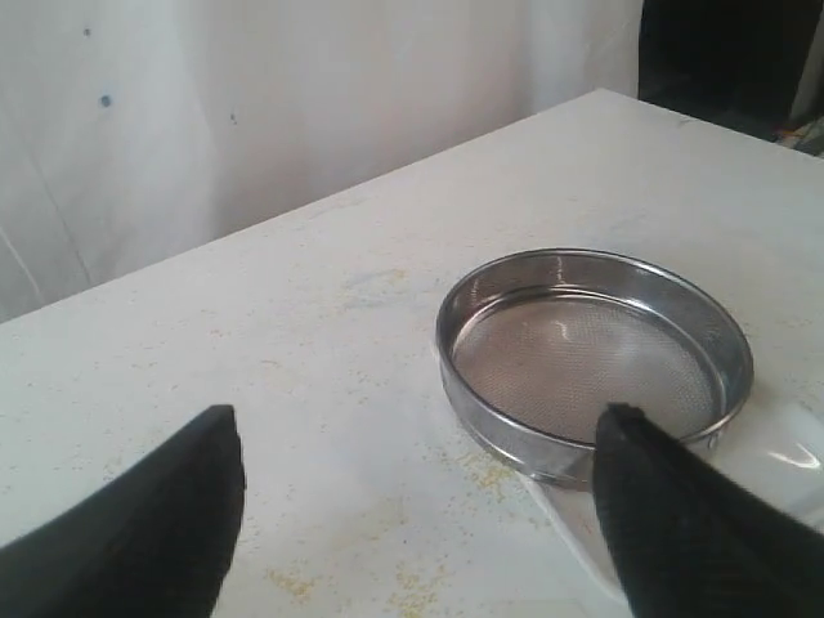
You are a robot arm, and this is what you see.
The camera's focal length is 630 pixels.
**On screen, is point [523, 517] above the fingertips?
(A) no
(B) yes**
A

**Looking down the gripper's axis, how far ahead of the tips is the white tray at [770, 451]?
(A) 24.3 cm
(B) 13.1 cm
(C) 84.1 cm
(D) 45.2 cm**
A

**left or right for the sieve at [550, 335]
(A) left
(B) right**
B

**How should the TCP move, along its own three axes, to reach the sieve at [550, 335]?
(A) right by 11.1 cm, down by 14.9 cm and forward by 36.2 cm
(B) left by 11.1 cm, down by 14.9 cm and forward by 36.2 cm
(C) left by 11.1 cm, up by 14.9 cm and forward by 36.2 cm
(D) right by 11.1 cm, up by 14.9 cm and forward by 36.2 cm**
A

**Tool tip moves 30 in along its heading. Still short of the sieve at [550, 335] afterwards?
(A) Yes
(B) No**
B

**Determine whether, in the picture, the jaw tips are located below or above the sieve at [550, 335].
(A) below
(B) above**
A

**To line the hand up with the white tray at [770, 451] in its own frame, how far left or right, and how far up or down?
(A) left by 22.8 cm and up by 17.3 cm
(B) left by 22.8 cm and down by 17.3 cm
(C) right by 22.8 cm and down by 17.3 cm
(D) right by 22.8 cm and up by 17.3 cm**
C

